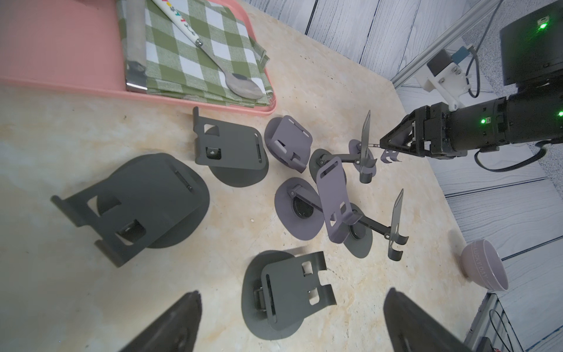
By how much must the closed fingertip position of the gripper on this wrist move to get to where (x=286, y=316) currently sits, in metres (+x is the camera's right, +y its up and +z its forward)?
(-0.002, -0.068, 0.097)

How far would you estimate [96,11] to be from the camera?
0.207m

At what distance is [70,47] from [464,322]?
0.741m

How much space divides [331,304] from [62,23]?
1.231 ft

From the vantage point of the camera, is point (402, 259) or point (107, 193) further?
point (402, 259)

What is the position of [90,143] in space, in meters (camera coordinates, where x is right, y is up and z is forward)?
(-0.169, 0.034, 0.168)

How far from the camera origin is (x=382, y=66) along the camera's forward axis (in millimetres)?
678

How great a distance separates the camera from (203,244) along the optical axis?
191 mm

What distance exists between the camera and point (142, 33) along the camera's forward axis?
0.664ft

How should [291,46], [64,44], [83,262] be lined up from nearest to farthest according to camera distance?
[83,262]
[64,44]
[291,46]

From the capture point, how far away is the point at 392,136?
1.078 feet

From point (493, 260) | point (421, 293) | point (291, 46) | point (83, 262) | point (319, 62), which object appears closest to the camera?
point (83, 262)

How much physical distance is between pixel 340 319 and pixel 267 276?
4.88 inches

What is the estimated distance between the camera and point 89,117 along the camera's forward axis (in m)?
0.174

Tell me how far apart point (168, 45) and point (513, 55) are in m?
0.369

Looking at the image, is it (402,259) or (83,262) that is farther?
(402,259)

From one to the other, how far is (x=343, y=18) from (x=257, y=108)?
403mm

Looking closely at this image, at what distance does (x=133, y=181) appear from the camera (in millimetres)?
161

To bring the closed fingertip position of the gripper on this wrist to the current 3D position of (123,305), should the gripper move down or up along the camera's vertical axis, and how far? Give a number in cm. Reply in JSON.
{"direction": "down", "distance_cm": 3.2}

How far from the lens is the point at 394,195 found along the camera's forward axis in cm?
44.6

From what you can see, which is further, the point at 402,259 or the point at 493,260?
the point at 493,260

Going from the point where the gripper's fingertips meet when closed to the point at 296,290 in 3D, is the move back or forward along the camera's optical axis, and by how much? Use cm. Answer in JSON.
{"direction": "forward", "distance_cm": 11.4}

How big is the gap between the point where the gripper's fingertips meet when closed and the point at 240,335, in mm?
124

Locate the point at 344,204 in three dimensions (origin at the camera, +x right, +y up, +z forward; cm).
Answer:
(7.2, -2.1, 25.2)

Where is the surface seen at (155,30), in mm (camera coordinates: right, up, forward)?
(-149, 163, 221)

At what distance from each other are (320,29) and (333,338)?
60.5 cm

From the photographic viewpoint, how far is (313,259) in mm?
237
